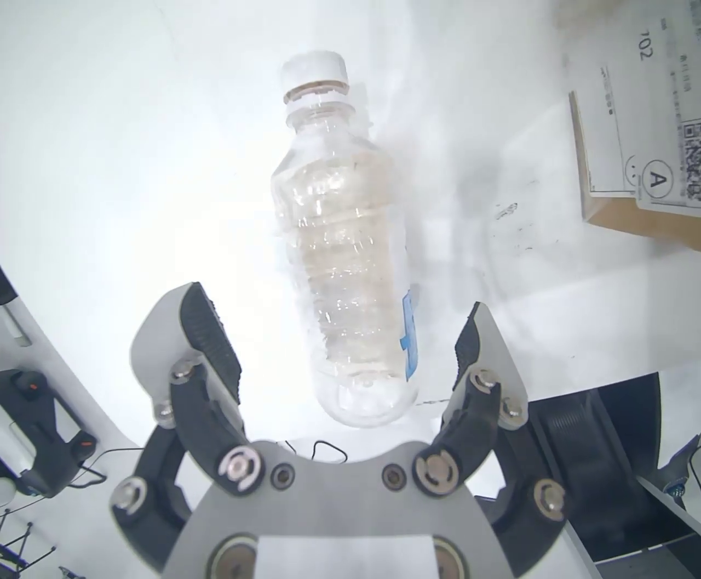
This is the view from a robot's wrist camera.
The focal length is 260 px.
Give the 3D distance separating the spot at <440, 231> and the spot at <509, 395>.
10.2 centimetres or so.
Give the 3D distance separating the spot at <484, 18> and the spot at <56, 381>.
196.3 centimetres or so.
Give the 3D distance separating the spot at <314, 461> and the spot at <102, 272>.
24.6 centimetres or so.
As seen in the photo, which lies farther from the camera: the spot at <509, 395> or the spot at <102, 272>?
The spot at <102, 272> is farther.
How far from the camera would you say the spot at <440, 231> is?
It's roughly 15.9 centimetres from the lens.
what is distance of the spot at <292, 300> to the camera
Estimated at 19.1 centimetres.
